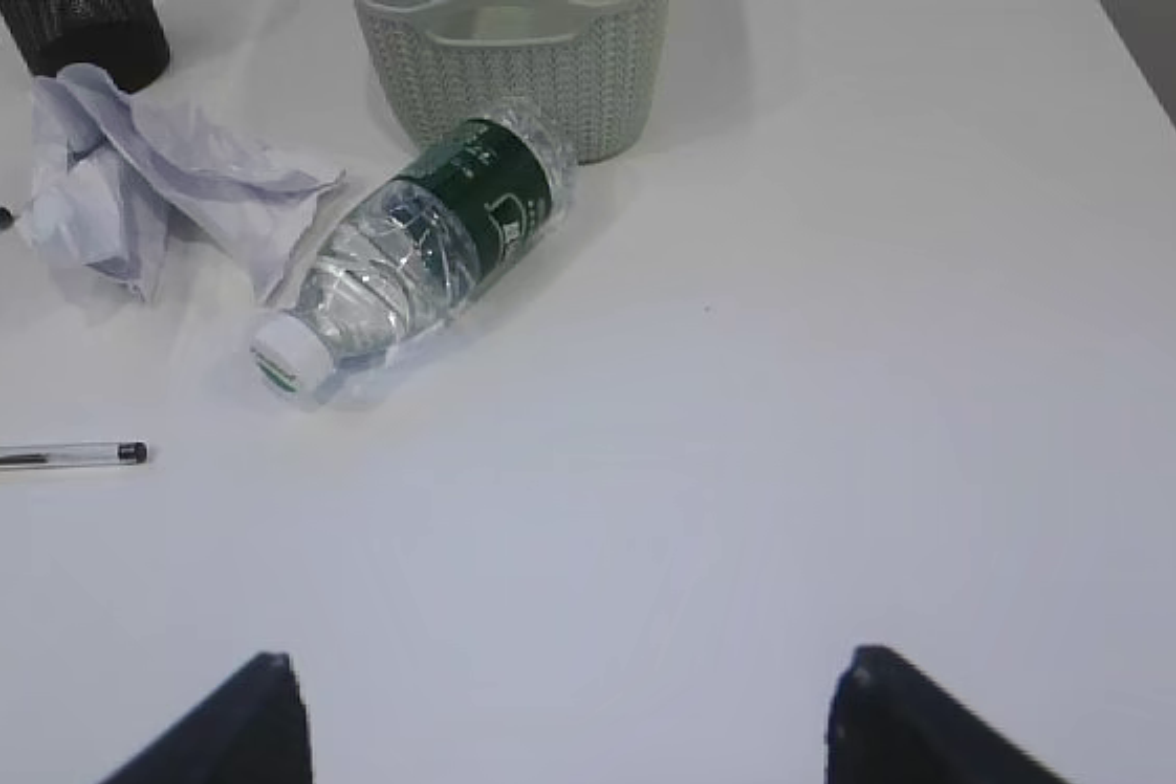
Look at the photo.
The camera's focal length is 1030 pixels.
the bottle seen at [445, 229]_width: 61 millimeters
distance between the pen seen at [68, 455] and the bottle seen at [445, 229]: 183 millimeters
distance camera to the pen seen at [68, 455]: 431 millimeters
